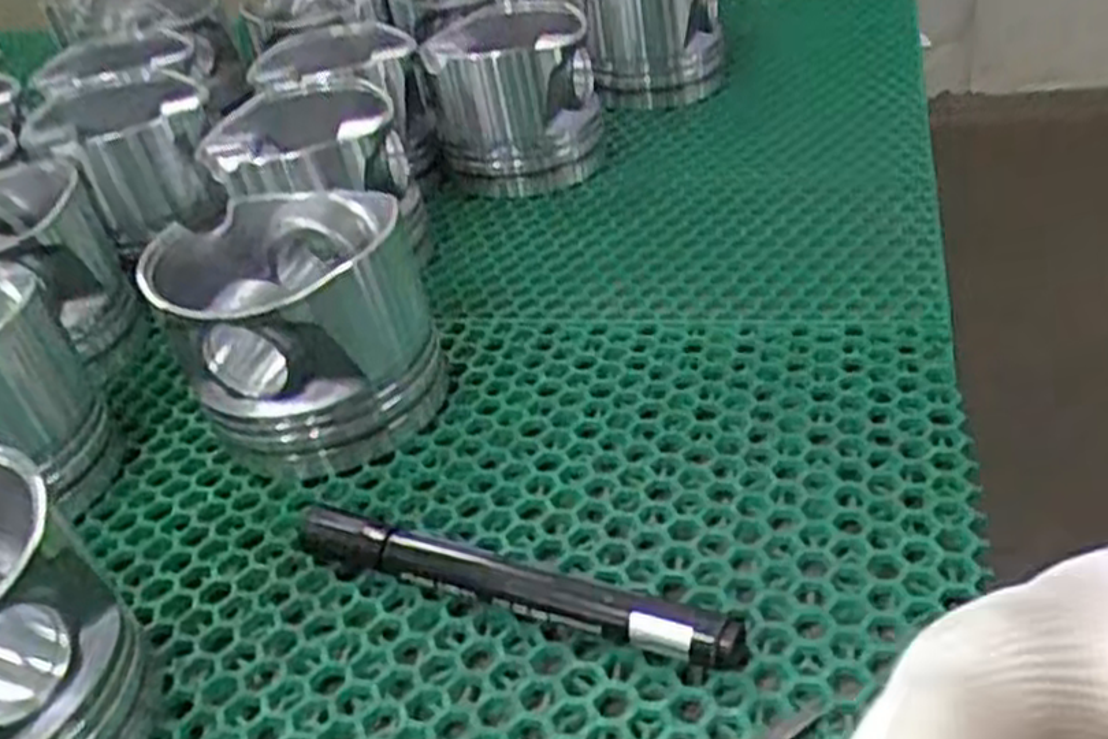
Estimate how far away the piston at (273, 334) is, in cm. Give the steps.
Edge pixels: (246, 195), (348, 470)
Actual size across the line of sight ≈ 10.7 cm
Size in pixels = √((348 - 246)² + (470 - 195)²) = 293 px
Focal length ≈ 1030 px
Depth = focal length × actual size / size in pixels = 1030 × 10.7 / 293 = 37.6 cm
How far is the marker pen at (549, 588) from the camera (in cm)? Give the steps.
Edge pixels: (299, 528), (747, 649)
Actual size across the line of sight ≈ 13.8 cm
Size in pixels = √((747 - 299)² + (649 - 528)²) = 464 px
Depth = focal length × actual size / size in pixels = 1030 × 13.8 / 464 = 30.6 cm
